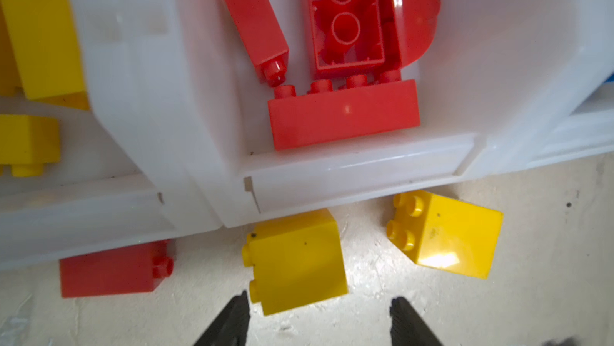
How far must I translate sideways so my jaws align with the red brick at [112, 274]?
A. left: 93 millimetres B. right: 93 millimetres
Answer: A. left: 93 millimetres
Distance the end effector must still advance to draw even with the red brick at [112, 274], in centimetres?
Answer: 1.9 centimetres
